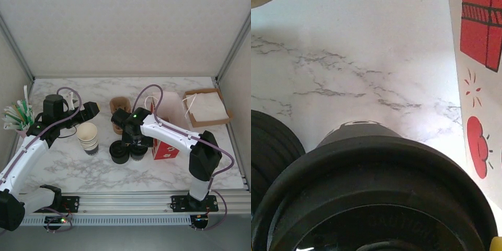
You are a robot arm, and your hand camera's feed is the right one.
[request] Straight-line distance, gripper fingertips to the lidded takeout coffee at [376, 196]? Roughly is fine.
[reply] 1 inch.
